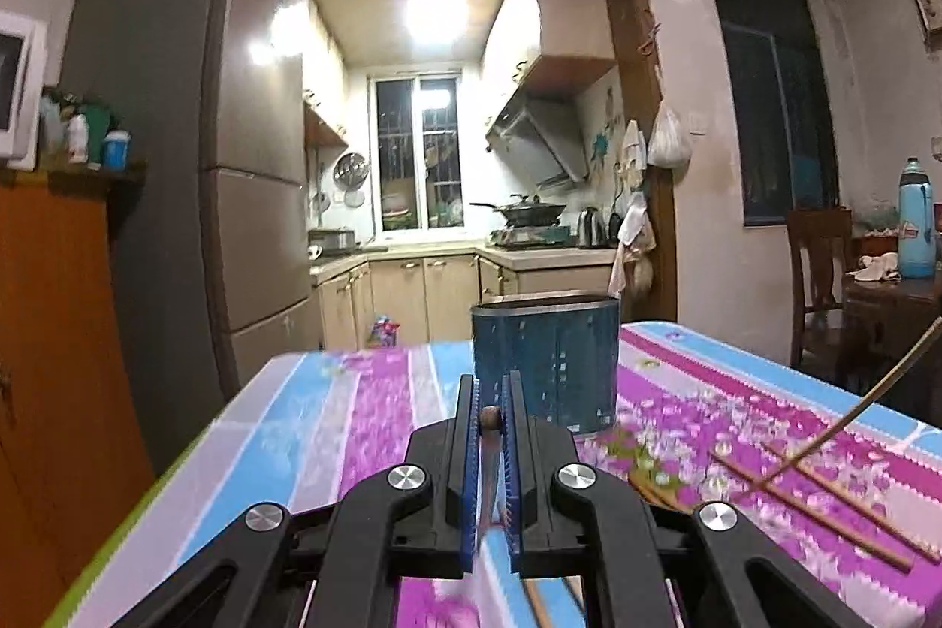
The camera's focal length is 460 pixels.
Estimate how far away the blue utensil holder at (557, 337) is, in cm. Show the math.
Physical span ≈ 14.2 cm
Opposite edges: (474, 363), (617, 363)
Span in the image = 617 - 474 = 143 px
Distance = focal length × physical span / span in the image = 460 × 14.2 / 143 = 45.7 cm
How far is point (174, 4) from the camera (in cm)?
78.5
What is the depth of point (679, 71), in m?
1.615
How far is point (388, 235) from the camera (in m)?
3.744
